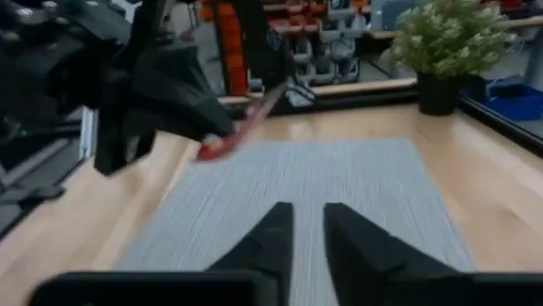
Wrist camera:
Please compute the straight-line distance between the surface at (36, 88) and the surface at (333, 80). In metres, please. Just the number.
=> 2.146
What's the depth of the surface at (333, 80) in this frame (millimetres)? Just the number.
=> 2184
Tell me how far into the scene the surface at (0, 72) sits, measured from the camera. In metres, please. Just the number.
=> 0.170
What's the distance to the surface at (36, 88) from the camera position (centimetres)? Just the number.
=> 17.6
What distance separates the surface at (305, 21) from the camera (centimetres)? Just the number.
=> 202.7
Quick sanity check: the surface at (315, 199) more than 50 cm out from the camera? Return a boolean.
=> false
